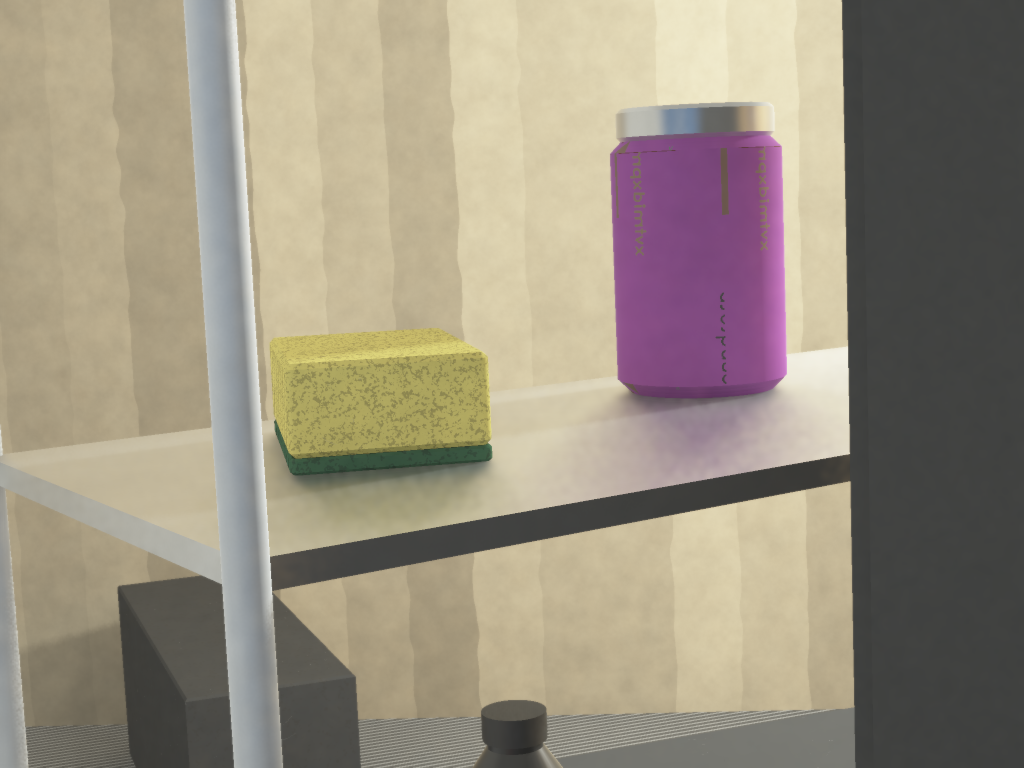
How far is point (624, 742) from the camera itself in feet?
11.008

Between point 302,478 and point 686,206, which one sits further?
point 686,206

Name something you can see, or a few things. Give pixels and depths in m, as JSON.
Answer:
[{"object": "jar", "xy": [698, 250], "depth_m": 0.727}]

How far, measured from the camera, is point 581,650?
3522 millimetres

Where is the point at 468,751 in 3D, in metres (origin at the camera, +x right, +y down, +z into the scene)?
(-0.088, 0.747, 3.342)

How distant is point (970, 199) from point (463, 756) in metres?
3.087

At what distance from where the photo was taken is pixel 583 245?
341.3 cm

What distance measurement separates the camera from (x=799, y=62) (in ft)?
10.955

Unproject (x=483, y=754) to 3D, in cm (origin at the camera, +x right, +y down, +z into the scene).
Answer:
(-1.3, 16.9, 74.9)

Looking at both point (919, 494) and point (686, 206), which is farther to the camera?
point (686, 206)

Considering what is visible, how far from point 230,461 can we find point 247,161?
3.066 metres

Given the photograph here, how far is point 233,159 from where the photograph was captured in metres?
0.437

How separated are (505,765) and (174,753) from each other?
2.141 meters

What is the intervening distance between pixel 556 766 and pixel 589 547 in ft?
9.040

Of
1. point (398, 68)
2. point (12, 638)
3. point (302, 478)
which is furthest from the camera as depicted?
point (398, 68)

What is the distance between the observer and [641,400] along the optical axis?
74.2cm

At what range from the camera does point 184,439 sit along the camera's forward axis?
68.4 centimetres

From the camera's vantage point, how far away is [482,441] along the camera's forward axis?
597 mm
